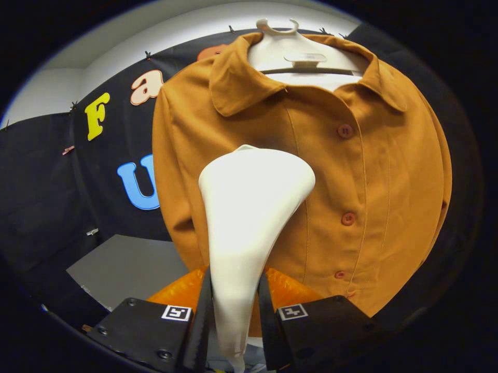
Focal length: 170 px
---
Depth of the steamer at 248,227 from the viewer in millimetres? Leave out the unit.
118
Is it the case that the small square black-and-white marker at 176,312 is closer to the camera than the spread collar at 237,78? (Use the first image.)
yes
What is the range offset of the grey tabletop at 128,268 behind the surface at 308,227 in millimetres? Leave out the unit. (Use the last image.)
158
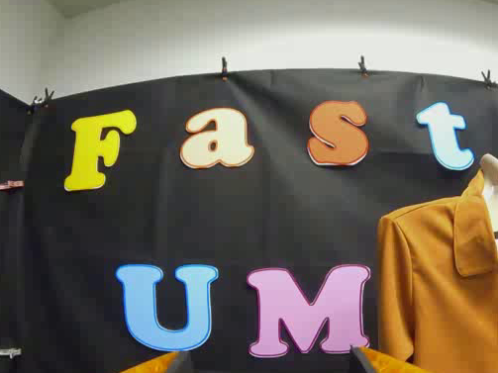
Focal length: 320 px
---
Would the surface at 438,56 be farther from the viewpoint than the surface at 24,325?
yes
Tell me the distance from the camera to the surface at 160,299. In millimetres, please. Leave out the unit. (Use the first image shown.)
69
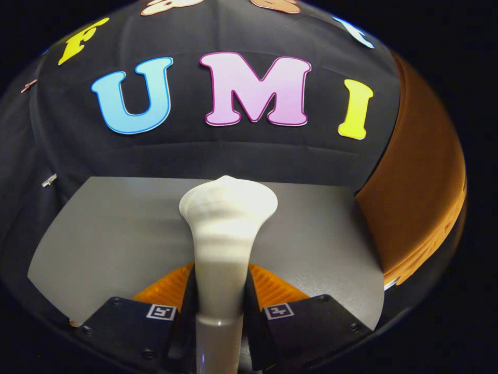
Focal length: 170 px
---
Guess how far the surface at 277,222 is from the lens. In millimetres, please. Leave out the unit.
239
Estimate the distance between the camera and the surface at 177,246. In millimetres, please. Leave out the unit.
200
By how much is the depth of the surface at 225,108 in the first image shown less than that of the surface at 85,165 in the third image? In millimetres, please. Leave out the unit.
391
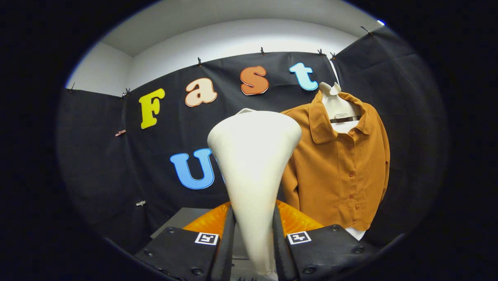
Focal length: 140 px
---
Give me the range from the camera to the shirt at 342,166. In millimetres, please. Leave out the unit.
322
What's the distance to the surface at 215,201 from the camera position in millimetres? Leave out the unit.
891
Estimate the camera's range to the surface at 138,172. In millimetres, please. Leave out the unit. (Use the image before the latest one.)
635
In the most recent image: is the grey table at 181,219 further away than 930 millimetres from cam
no
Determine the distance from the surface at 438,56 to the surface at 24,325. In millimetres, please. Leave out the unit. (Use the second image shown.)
2135
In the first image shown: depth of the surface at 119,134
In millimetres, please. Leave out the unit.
708
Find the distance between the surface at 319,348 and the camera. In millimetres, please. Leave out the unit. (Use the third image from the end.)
820
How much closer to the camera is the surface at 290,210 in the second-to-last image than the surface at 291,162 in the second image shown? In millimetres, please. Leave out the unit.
764
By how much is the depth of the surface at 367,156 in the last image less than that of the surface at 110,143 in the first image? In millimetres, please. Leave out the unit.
416
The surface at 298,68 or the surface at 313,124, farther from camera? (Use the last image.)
surface at 298,68
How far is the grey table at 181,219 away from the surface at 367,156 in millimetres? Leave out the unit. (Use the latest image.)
802
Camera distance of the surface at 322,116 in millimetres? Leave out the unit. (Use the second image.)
1062
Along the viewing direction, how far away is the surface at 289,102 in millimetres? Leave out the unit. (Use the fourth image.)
875
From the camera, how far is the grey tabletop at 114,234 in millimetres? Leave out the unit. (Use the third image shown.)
193
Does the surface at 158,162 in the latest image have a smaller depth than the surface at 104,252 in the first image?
no
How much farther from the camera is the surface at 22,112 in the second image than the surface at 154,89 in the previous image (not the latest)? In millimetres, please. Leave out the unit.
696
